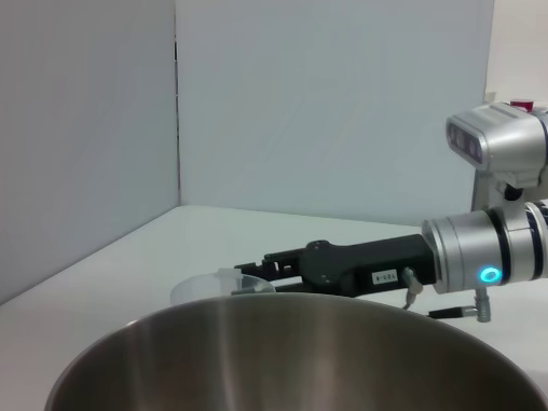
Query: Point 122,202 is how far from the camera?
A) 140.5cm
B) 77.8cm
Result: B
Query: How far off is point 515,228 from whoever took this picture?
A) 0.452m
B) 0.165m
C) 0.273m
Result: A
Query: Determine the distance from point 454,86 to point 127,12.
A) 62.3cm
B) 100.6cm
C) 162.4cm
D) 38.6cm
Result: D
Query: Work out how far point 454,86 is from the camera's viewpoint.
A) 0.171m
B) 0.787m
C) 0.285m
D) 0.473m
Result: B
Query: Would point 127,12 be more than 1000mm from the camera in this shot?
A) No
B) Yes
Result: A
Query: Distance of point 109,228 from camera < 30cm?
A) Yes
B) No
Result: B
